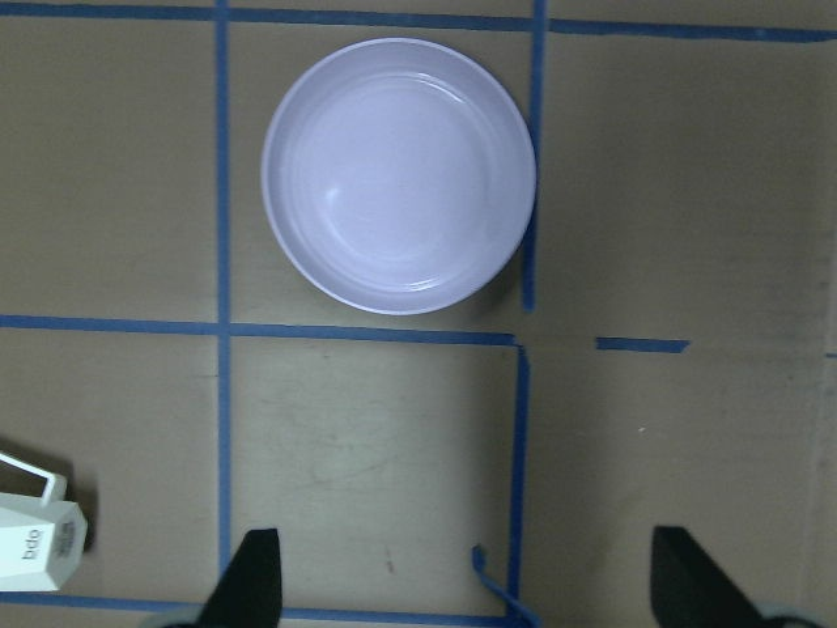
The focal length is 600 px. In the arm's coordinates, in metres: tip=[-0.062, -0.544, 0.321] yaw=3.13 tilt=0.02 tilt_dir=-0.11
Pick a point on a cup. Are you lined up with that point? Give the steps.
Cup: pixel (37, 543)
Going straight down, the gripper lands at: (445, 345)
Gap right in the picture: about -0.303 m
Gap up in the picture: about -0.136 m
Picture right, in the arm's axes = (cos(yaw), sin(yaw)) = (cos(3.13), sin(3.13)) = (-1.000, 0.012)
Picture up, in the arm's axes = (-sin(yaw), cos(yaw)) = (-0.012, -1.000)
Move = gap right * picture right + gap up * picture up = -0.303 * (-1.000, 0.012) + (-0.136) * (-0.012, -1.000) = (0.305, 0.132) m
Goal = tip + move = (-0.062, -0.544) + (0.305, 0.132) = (0.243, -0.412) m
Distance to move = sqrt(0.305^2 + 0.132^2) = 0.332 m
Lined up (within 0.02 m)? 0.332 >= 0.02, so no
